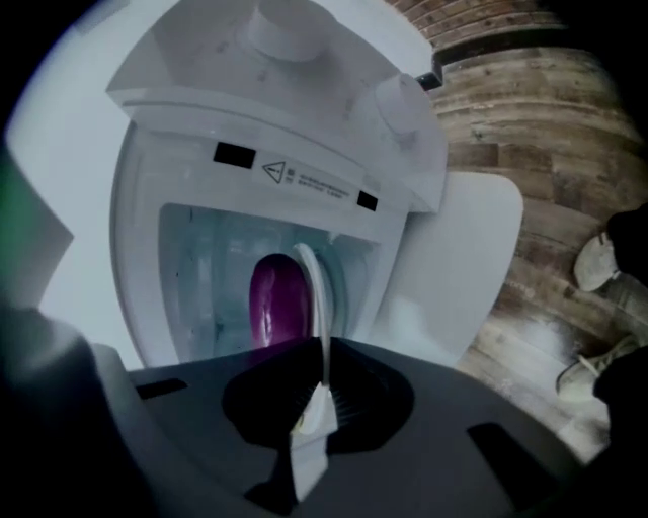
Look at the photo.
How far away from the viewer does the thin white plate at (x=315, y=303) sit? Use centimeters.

11.6 cm

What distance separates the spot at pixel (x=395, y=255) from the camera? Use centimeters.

16.9 cm

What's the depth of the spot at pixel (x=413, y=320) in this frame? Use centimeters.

15.5 cm

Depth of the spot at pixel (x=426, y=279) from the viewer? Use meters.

0.147 m

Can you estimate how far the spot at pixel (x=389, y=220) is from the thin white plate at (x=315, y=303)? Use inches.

4.2 in

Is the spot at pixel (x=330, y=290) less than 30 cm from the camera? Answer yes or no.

yes

